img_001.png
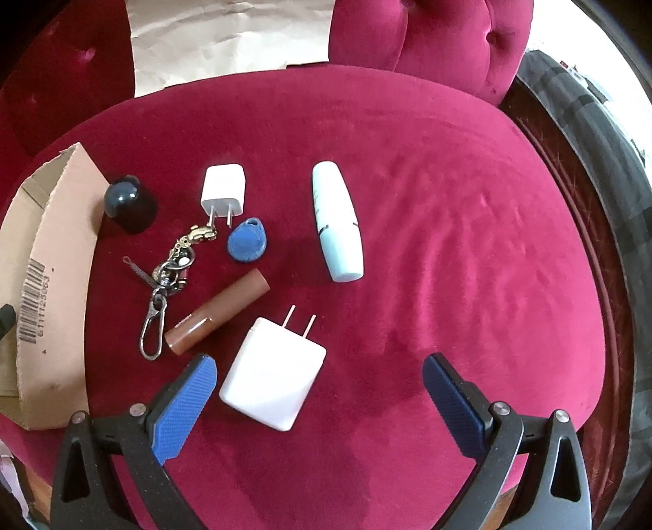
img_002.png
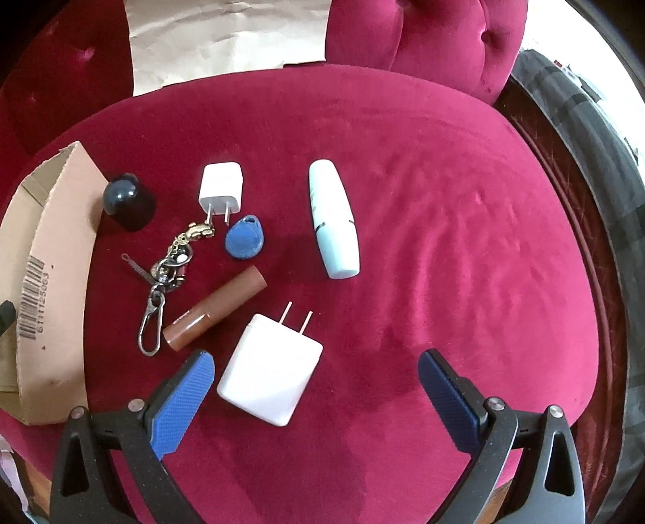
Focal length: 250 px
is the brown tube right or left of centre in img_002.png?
Left.
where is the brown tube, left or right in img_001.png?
Left.
